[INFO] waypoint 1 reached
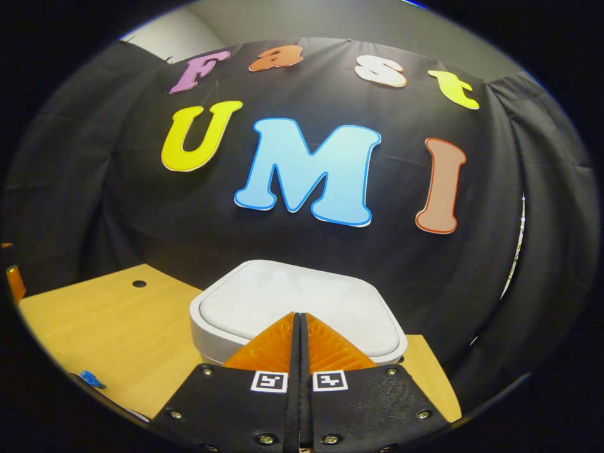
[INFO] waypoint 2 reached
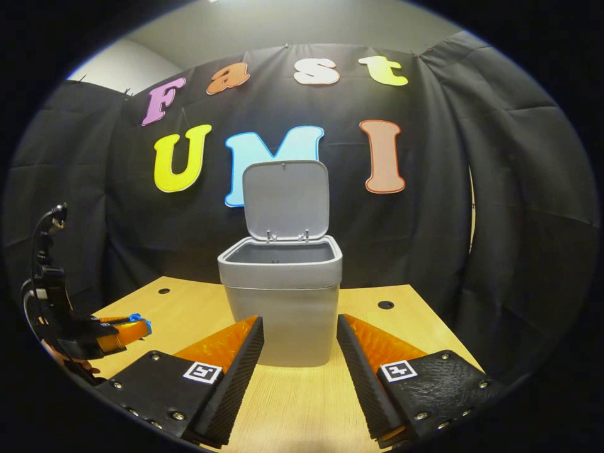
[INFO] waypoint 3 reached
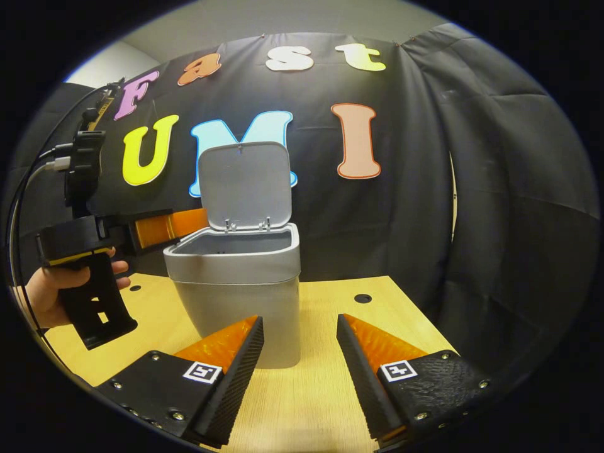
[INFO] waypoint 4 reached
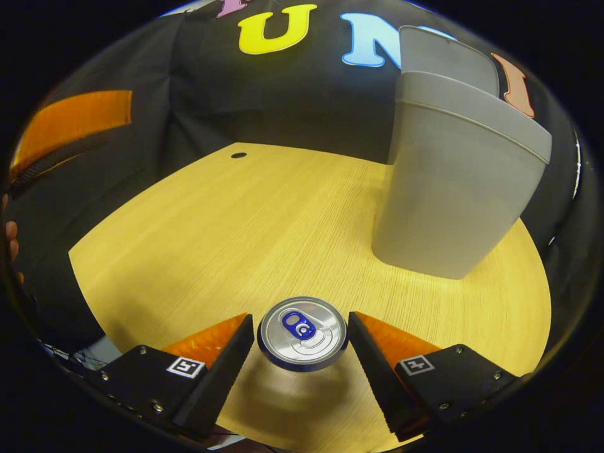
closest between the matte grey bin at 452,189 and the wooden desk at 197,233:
the matte grey bin
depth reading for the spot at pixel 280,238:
0.324 metres
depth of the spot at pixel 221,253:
0.296 metres
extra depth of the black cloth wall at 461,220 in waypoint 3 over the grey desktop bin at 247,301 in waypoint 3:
0.268 metres
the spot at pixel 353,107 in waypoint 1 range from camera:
0.458 metres
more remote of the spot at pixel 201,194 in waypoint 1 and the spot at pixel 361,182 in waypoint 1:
the spot at pixel 201,194 in waypoint 1
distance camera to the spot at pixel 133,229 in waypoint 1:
0.611 metres
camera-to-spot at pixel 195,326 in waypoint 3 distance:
0.265 metres
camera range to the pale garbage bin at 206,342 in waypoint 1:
0.128 metres
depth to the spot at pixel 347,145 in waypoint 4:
0.565 metres
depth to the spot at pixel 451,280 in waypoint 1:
0.473 metres
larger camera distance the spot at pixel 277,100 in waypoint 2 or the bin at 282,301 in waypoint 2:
the spot at pixel 277,100 in waypoint 2
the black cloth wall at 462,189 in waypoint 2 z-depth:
0.558 metres
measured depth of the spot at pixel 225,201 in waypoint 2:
0.651 metres
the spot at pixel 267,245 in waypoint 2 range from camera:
0.455 metres
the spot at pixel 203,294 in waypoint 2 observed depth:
0.654 metres
